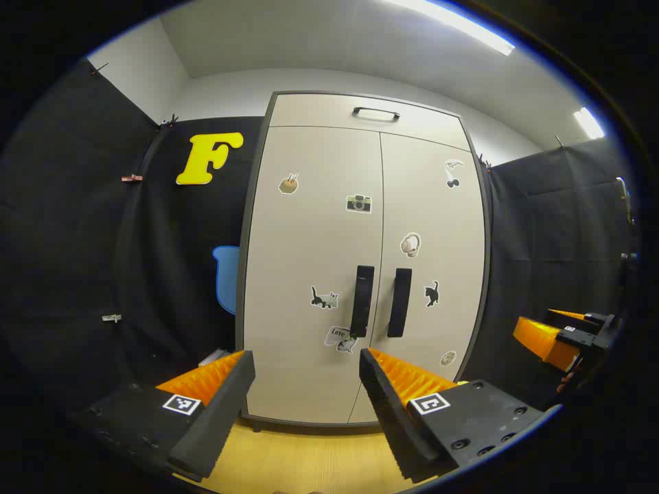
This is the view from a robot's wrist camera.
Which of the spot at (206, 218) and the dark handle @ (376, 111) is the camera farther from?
the spot at (206, 218)

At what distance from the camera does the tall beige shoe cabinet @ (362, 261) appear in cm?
approximately 40.1 cm

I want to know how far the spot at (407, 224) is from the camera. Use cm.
approximately 40.7 cm

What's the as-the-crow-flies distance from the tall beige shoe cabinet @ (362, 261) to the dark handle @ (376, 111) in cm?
approximately 41.5 cm

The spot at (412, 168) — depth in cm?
approximately 42.0 cm

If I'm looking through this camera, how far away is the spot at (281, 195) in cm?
approximately 40.7 cm

